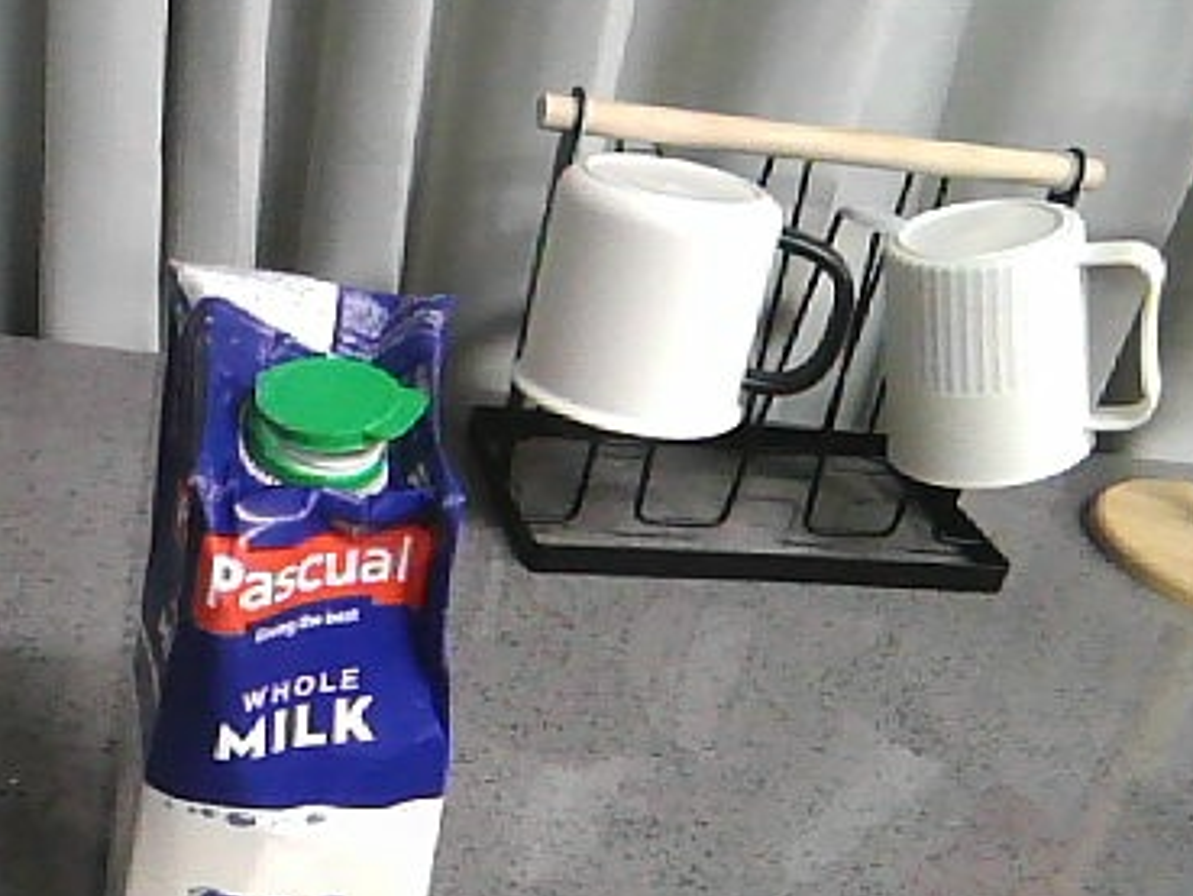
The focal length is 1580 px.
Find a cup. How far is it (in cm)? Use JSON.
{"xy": [657, 257], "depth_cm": 58.0}
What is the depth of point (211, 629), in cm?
31.5
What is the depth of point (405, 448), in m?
0.327
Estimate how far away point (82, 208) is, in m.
0.746
